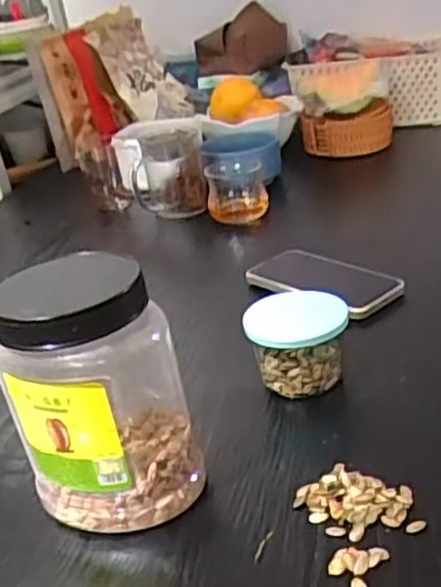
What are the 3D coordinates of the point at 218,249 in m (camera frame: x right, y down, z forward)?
(-0.001, -0.056, 0.937)

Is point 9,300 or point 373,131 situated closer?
point 9,300

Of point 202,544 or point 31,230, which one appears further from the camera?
point 31,230

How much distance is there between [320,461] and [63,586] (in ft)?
0.60

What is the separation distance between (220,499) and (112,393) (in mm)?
118

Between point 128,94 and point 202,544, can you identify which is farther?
point 128,94

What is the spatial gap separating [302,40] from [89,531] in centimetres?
116.4

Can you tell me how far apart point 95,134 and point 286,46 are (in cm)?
40.7

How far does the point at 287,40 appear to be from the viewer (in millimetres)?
1396

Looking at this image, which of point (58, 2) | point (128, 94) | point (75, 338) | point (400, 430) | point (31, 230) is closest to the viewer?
point (75, 338)

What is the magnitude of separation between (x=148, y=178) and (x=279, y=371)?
1.782 ft

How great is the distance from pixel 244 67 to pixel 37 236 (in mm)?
513

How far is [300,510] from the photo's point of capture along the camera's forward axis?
1.453 ft

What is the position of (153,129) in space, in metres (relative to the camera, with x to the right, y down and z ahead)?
(-0.104, -0.256, 1.176)

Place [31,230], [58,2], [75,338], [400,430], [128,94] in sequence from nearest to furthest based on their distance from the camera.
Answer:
[75,338] → [400,430] → [31,230] → [128,94] → [58,2]

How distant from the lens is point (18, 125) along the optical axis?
5.019 ft

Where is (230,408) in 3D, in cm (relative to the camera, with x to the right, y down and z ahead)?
(0.8, 9.3, 57.2)

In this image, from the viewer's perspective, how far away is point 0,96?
1291 millimetres

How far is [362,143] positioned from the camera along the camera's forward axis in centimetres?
112.5

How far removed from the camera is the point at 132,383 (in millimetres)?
420

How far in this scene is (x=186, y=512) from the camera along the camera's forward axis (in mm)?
459

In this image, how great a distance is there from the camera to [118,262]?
0.45m

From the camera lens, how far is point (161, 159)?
0.98m
